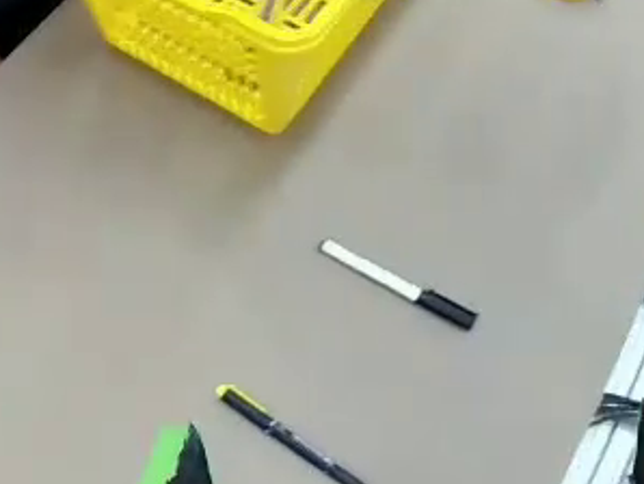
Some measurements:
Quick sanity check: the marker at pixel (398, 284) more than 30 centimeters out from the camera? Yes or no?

yes

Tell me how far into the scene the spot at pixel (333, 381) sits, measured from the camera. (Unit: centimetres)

about 59.1 centimeters

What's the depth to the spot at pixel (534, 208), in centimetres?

about 66.2 centimeters

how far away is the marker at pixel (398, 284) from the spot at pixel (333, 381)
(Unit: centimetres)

about 9.4 centimeters

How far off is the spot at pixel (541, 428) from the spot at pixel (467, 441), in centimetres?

about 6.1 centimeters

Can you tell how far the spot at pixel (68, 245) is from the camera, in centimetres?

about 61.2 centimeters

